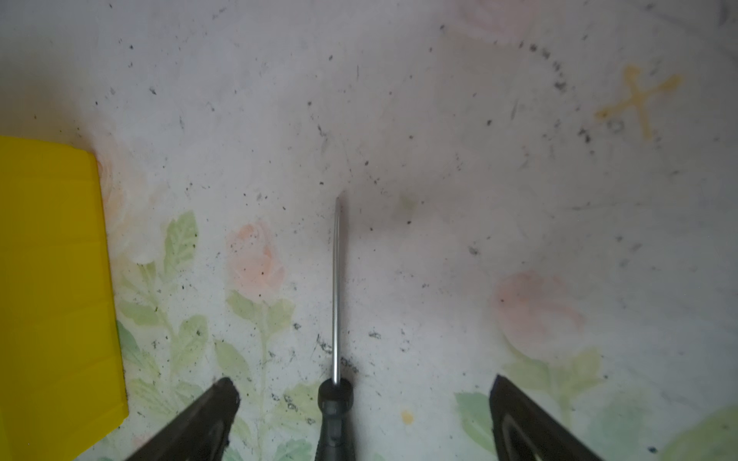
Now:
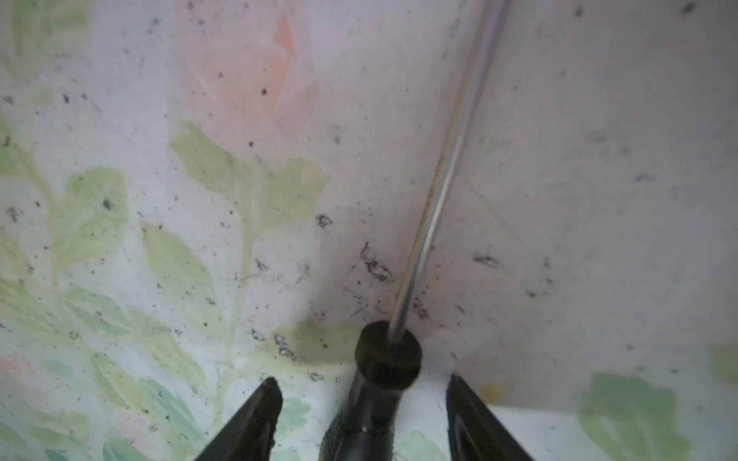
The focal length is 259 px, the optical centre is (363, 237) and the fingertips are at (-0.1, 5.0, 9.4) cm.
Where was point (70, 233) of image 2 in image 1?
[180, 350]
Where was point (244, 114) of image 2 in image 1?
[255, 283]
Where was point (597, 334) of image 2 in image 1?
[444, 368]
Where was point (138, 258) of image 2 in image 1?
[212, 359]
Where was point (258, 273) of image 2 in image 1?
[271, 359]
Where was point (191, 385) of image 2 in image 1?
[242, 439]
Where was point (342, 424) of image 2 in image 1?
[319, 447]
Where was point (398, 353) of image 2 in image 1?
[336, 391]
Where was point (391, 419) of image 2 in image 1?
[345, 439]
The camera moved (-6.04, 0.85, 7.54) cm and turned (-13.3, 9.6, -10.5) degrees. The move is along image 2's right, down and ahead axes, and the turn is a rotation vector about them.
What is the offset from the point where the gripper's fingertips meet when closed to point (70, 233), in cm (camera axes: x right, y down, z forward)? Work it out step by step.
Same point in image 1: (180, 350)
Lens distortion: small
Corrected for the turn = (180, 350) rotated by (13.3, -9.6, 10.5) degrees = (106, 254)
Disparity in x = 106 - 70 = 36 px
Pixels from centre = 106 - 363 = -257 px
Depth = (focal length × move right - pixels from centre × move ahead) / disparity = (259 × (-6.04) - (-257) × 7.54) / 36 = (-1564.36 - (-1937.78)) / 36 = 373.42 / 36 = 10.4 cm
Right of the camera = (x - centre x) × depth / focal length = (70 - 363) × 10.4 / 259 = -11.8 cm
Down from the camera = (y - centre y) × depth / focal length = (233 - 237) × 10.4 / 259 = -0.2 cm
Offset = (right, down, depth) - fingertips = (-11.8, -0.2, 10.4) - (-0.1, 5.0, 9.4) = (-11.7, -5.2, 1.0) cm
Between the fingers? no
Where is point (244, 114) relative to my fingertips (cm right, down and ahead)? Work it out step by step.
Same point in image 1: (255, 283)
Lens distortion: small, but non-square pixels can throw off triangulation
Depth ≈ 7.5 cm
Right of the camera ≈ -3.4 cm
Down from the camera ≈ -3.4 cm
Offset = (right, down, depth) - fingertips = (-3.4, -3.4, 7.5) - (-0.1, 5.0, 9.4) = (-3.3, -8.4, -1.9) cm
Between the fingers? no
